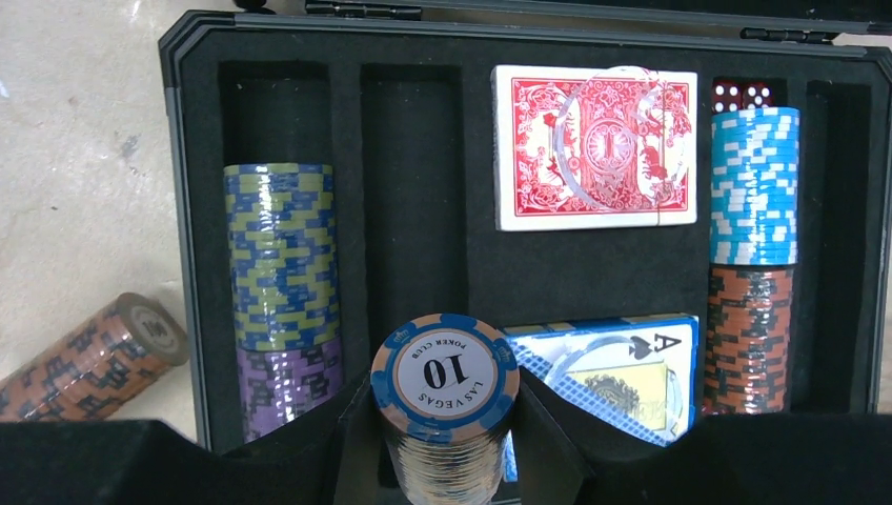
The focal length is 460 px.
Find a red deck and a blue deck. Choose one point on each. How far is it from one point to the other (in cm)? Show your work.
Red deck: pixel (594, 147), depth ~ 18.4 cm
Blue deck: pixel (621, 368), depth ~ 19.3 cm
Offset across the image ~ 9.2 cm
Depth offset = 19.3 - 18.4 = 0.9 cm
Straight-line distance = sqrt(offset across the image**2 + depth offset**2) = sqrt(9.2**2 + 0.9**2) = 9.2 cm
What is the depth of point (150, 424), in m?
0.03
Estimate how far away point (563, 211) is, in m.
0.19
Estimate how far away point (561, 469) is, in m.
0.07
